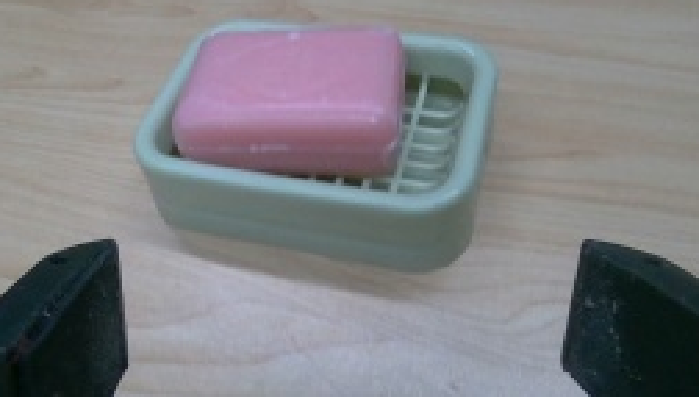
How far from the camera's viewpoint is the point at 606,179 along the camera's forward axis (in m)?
0.230

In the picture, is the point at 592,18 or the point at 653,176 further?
the point at 592,18

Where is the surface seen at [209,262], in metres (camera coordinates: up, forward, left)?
(-0.024, 0.218, 0.052)

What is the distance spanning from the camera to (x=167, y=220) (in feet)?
0.745

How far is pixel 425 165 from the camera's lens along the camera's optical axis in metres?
0.219

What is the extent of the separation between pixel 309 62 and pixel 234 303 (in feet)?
0.288

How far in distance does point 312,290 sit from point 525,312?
70 millimetres

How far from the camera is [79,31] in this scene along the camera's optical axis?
0.317 m

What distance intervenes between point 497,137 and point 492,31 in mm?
67

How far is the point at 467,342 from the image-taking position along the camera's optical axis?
0.629 ft

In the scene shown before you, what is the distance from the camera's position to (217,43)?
22.7 centimetres

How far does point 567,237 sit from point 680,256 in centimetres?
3.5

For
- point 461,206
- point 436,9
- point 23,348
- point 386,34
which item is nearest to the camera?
point 23,348

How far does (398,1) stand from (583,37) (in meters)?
0.088

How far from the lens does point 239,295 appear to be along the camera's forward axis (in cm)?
20.8

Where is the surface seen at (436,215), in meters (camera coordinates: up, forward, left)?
(-0.005, 0.189, -0.026)

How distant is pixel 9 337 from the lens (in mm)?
63

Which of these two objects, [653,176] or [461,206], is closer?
[461,206]

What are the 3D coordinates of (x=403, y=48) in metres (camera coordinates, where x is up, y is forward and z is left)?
(0.056, 0.237, -0.020)

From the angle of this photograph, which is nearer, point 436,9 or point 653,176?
point 653,176

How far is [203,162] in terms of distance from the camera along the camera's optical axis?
21.0 cm

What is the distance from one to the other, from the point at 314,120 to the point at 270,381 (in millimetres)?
86

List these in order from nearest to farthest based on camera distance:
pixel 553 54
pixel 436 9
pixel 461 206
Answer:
pixel 461 206
pixel 553 54
pixel 436 9
